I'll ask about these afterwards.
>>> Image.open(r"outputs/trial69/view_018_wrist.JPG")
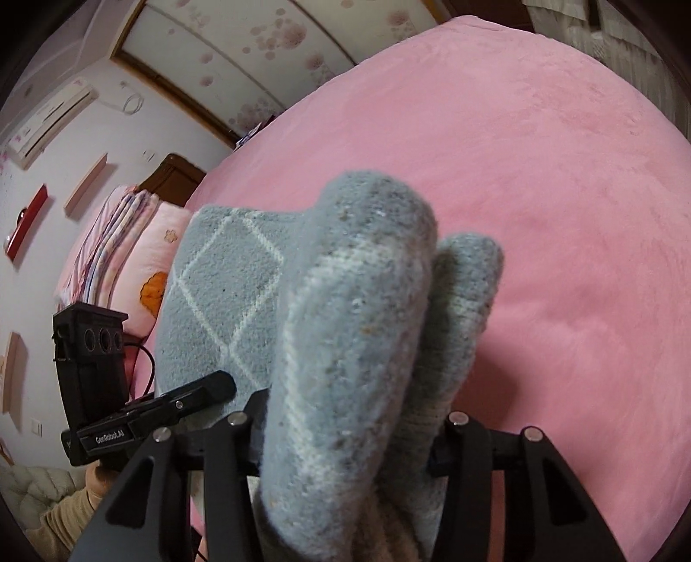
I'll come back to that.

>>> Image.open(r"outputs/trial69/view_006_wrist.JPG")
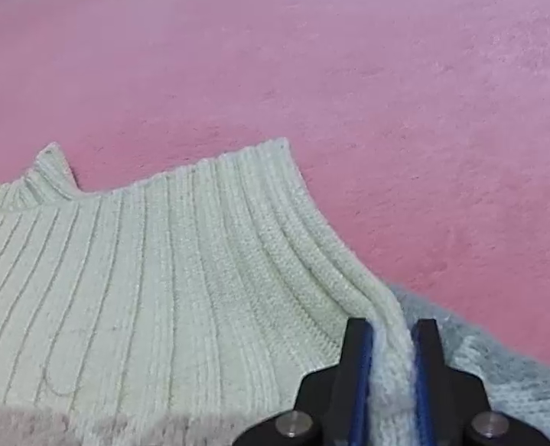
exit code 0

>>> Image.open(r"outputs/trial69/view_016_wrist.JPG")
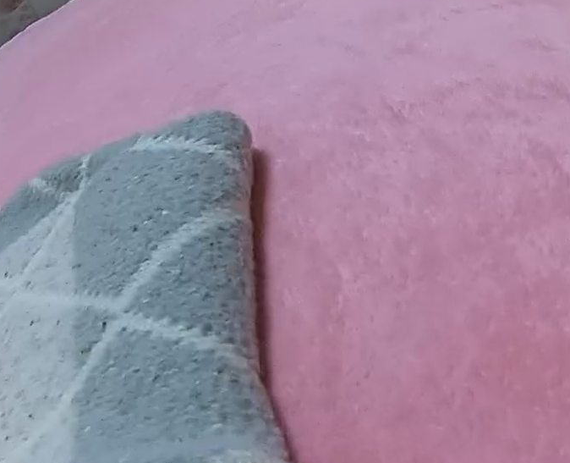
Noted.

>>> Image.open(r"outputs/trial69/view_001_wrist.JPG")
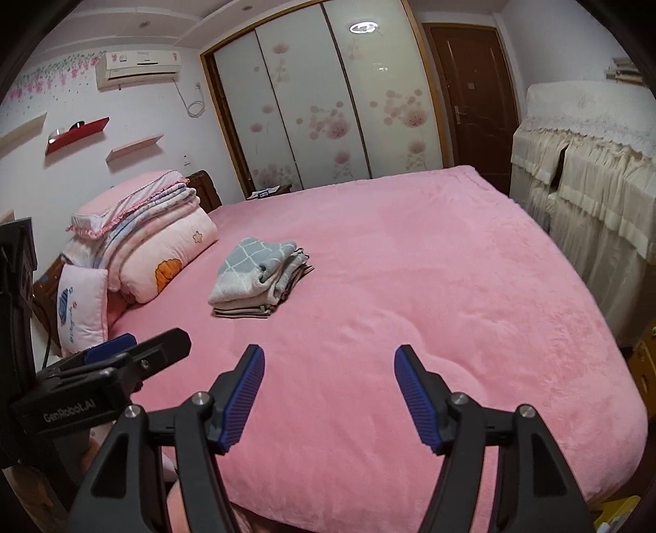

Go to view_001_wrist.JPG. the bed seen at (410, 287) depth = 0.564 m.
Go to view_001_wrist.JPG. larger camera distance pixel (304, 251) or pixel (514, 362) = Pixel (304, 251).
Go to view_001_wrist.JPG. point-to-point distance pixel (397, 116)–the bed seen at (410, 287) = 1.973 m.
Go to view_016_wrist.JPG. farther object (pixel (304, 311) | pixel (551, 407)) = Pixel (304, 311).
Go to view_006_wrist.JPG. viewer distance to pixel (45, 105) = 0.296 m.
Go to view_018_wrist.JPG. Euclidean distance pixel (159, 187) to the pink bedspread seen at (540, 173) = 2.085 m.
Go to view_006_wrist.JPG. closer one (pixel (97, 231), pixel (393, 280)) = Pixel (393, 280).
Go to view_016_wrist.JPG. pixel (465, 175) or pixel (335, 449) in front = Pixel (335, 449).
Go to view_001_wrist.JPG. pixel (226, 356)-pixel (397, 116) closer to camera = Pixel (226, 356).
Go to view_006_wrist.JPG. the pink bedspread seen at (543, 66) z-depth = 0.177 m.
